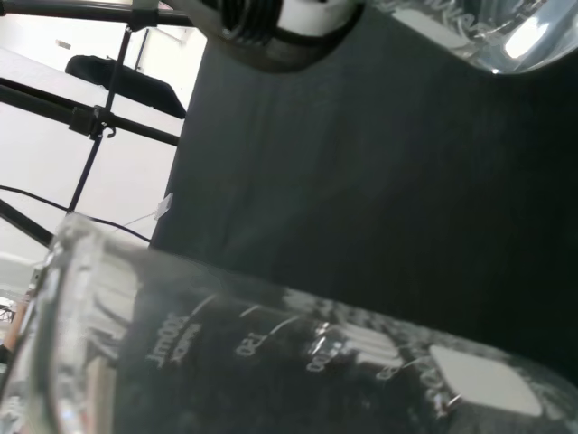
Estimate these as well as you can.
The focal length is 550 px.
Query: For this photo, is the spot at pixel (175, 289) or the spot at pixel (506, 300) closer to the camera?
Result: The spot at pixel (175, 289).
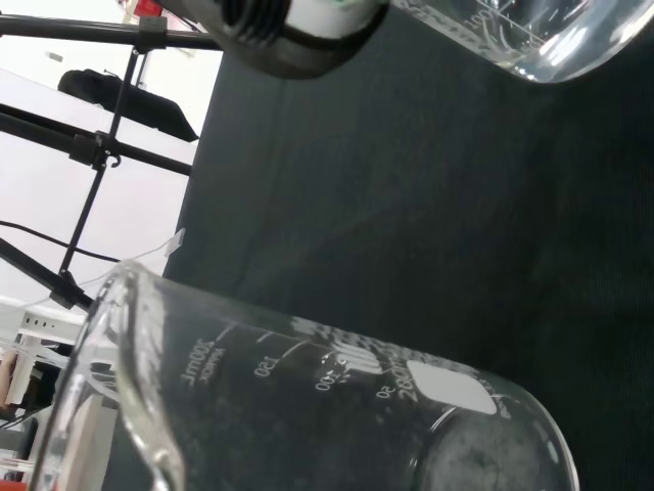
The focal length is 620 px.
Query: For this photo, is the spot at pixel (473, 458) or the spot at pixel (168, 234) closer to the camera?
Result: The spot at pixel (473, 458).
